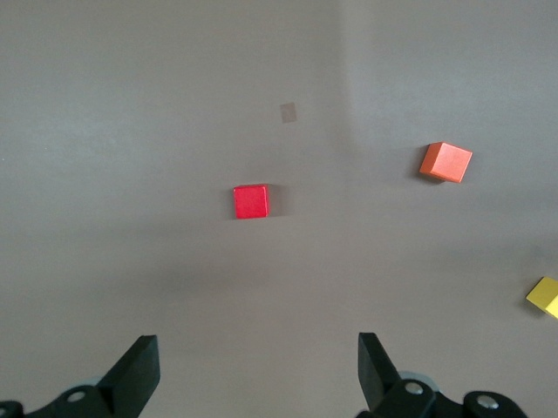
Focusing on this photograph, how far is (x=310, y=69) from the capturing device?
535 millimetres

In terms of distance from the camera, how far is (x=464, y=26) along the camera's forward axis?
519 mm

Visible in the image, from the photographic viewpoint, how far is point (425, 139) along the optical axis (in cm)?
54.6

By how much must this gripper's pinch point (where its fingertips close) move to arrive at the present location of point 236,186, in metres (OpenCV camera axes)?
(-0.062, -0.104, 0.380)

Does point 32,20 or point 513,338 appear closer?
point 32,20

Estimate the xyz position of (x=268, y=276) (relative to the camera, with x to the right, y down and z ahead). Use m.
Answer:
(-0.022, 0.111, 0.588)

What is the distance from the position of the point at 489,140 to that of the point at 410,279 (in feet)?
0.862

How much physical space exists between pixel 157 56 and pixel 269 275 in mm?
406

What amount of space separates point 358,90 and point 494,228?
325mm

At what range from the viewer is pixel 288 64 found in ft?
1.756

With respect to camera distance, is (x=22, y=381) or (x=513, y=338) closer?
(x=513, y=338)

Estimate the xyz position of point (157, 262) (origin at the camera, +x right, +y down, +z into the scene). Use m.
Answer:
(-0.218, 0.087, 0.591)

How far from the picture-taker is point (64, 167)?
57.1 cm

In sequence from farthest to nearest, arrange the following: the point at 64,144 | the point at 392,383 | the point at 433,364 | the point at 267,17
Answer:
1. the point at 433,364
2. the point at 64,144
3. the point at 267,17
4. the point at 392,383

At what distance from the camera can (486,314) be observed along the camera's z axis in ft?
1.921

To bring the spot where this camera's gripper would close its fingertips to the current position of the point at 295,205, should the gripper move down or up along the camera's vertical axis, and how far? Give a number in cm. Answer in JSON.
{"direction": "up", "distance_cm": 7.5}

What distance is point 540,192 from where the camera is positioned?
21.74 inches

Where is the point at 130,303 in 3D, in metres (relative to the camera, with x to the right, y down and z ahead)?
(-0.272, 0.163, 0.603)

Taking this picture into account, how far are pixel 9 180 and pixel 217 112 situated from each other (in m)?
0.382

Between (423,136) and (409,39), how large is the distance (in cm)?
15.2

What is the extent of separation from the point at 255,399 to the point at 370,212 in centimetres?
40.5

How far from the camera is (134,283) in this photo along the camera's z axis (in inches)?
23.53

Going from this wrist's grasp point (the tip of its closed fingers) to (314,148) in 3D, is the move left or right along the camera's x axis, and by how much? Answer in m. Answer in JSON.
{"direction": "right", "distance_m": 0.064}

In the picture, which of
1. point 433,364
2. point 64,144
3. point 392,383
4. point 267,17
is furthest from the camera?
point 433,364

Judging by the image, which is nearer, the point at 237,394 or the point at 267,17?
the point at 267,17

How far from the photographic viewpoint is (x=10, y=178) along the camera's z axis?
1.893 feet

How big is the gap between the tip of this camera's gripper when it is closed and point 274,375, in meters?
0.509
